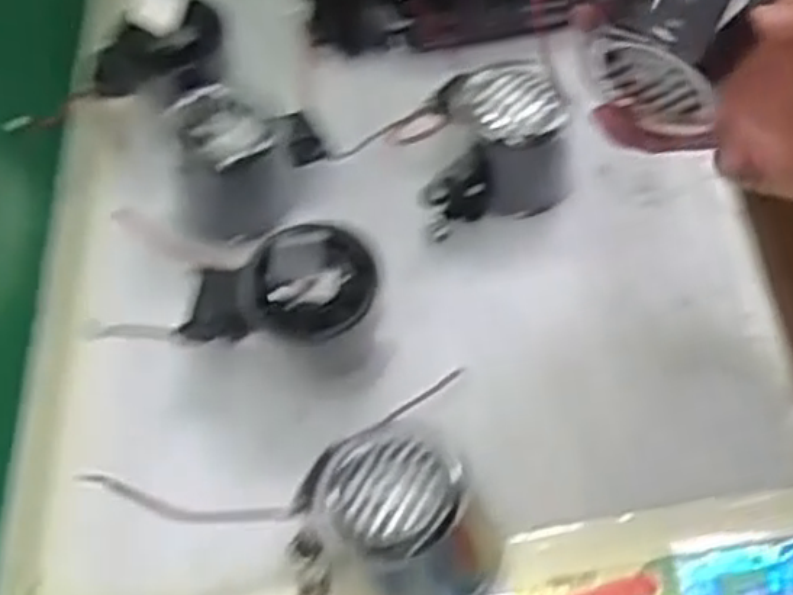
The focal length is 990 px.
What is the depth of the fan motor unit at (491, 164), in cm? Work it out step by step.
Endpoints: (504, 61), (505, 218)
Actual span ≈ 7.5 cm
Apparent span = √((505 - 504)² + (218 - 61)²) = 157 px
Depth = focal length · actual span / apparent span = 990 · 7.5 / 157 = 47.3 cm
